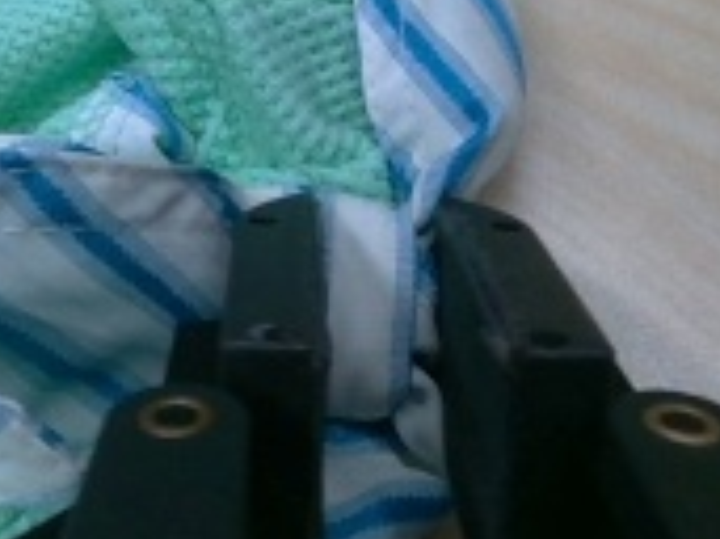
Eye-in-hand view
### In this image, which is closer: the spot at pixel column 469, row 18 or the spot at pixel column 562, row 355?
spot at pixel column 562, row 355

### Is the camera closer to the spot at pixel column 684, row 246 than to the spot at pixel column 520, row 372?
no

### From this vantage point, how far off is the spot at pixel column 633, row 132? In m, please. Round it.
0.13

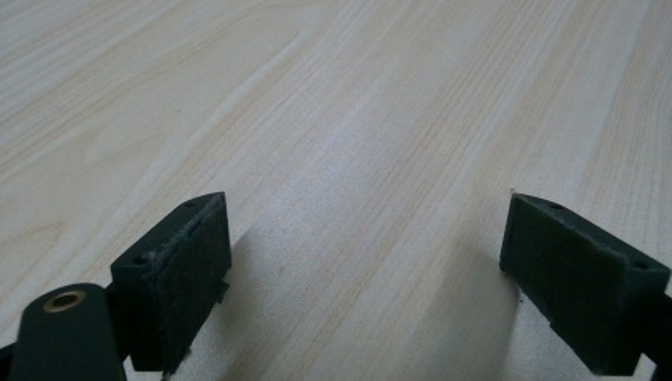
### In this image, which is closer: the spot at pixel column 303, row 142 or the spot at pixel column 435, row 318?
spot at pixel column 435, row 318

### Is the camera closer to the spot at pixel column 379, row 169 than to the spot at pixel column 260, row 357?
no

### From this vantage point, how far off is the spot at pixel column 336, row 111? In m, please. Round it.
0.13

